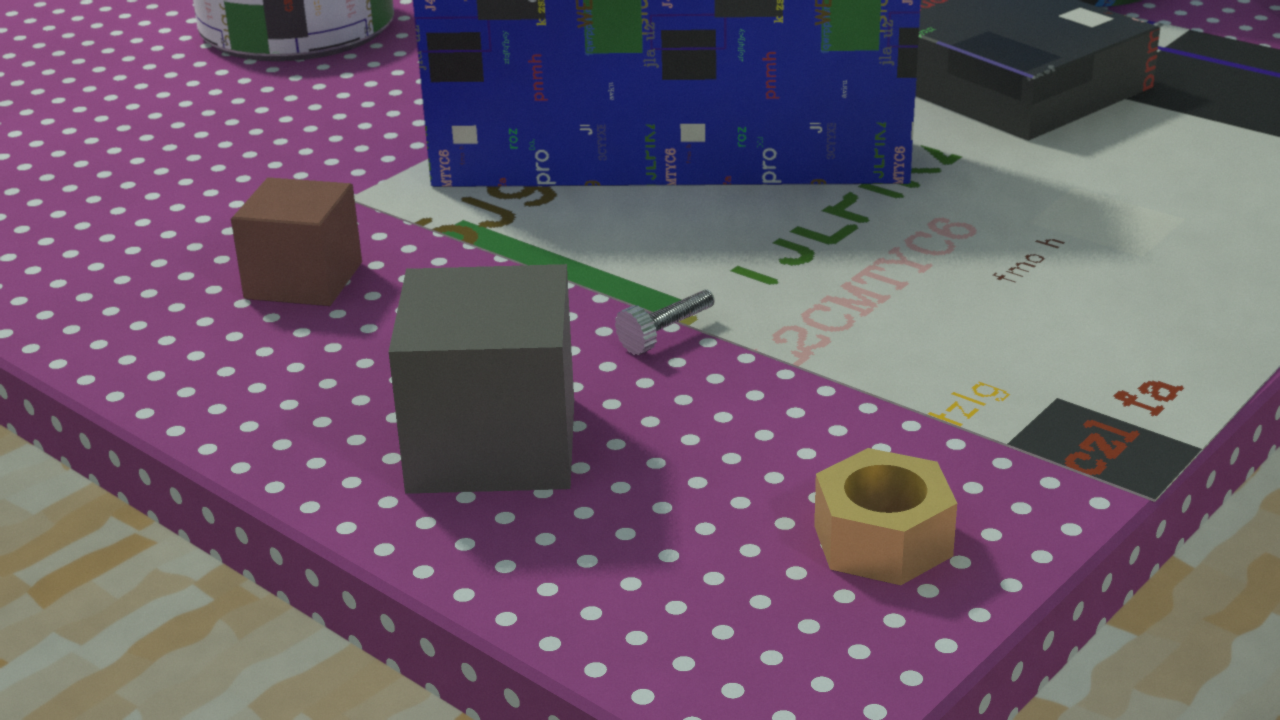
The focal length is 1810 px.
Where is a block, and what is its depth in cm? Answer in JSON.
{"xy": [297, 241], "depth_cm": 57.1}
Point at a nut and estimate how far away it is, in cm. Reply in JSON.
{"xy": [879, 534], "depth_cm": 44.7}
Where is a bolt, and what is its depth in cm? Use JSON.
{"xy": [646, 326], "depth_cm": 54.2}
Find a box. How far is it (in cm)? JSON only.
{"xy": [1031, 60], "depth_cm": 67.2}
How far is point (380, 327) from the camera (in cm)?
57.0
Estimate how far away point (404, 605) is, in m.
0.455
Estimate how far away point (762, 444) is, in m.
0.508
